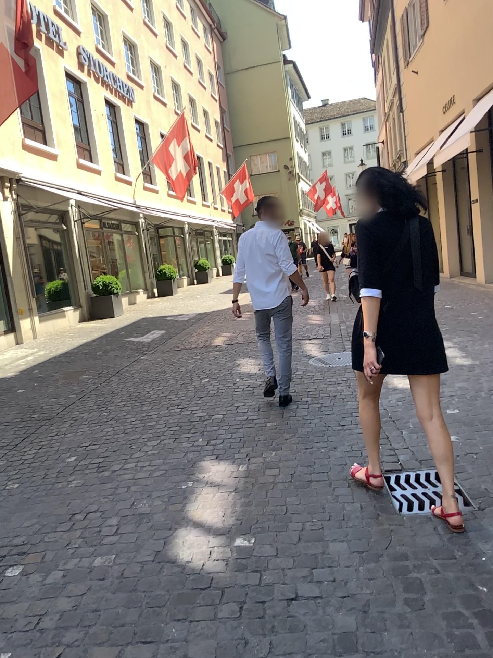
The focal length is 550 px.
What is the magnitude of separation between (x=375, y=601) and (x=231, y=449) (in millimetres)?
1846

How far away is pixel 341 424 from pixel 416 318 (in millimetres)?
1790

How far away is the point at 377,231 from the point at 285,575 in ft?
5.02

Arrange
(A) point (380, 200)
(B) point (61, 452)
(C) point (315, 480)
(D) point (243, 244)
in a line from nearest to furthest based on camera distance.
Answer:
1. (A) point (380, 200)
2. (C) point (315, 480)
3. (B) point (61, 452)
4. (D) point (243, 244)

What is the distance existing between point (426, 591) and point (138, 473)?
6.68 feet

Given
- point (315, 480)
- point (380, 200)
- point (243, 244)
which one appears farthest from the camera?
point (243, 244)

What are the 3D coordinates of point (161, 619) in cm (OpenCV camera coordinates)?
(-32, 109, 205)

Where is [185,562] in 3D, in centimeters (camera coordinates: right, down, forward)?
(-28, 104, 242)

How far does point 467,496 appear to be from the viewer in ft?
9.68

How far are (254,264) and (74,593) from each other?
9.31ft

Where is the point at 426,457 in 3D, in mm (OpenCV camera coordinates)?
(1109, 809, 3400)

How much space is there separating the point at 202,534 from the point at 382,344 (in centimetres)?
125

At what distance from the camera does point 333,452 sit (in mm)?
3592

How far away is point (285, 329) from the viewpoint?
4.55 m

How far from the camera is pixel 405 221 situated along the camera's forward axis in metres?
2.50

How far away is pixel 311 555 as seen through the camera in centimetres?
238

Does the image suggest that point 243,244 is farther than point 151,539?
Yes

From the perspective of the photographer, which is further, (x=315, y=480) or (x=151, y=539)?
(x=315, y=480)

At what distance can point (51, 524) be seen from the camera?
299cm

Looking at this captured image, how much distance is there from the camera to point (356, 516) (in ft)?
8.91

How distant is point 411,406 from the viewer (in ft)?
13.5

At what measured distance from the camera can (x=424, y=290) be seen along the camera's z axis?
257cm

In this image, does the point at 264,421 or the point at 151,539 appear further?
the point at 264,421
